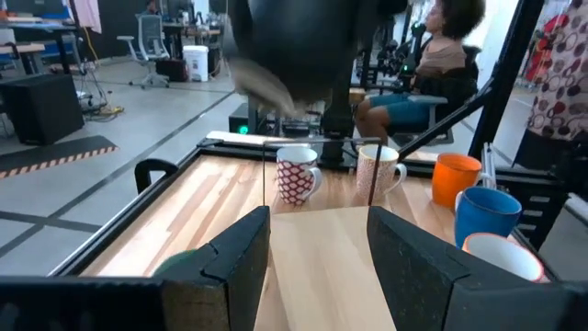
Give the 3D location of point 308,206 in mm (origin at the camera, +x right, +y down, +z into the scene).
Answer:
(26, 82, 638)

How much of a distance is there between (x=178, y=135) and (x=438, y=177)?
3228 millimetres

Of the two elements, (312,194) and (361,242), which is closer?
(361,242)

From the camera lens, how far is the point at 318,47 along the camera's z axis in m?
0.204

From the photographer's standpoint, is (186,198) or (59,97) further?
(59,97)

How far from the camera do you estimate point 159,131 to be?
3.468m

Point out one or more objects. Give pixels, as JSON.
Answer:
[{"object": "seated person", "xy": [432, 77]}]

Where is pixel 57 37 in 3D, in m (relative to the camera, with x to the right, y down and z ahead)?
(-2.946, -1.616, 3.639)

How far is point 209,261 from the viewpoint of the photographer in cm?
6.5

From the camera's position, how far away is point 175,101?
460.0 cm

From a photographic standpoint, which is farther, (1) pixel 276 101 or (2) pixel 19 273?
(2) pixel 19 273

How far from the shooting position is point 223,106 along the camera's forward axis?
4492mm

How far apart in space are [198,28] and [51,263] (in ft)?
16.668

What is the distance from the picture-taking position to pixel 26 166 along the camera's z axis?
2.541 m

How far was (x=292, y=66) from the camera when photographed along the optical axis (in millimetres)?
205

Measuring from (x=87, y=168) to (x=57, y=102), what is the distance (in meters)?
1.045

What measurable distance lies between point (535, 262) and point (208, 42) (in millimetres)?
6407

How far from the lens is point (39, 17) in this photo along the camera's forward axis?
379.9 centimetres
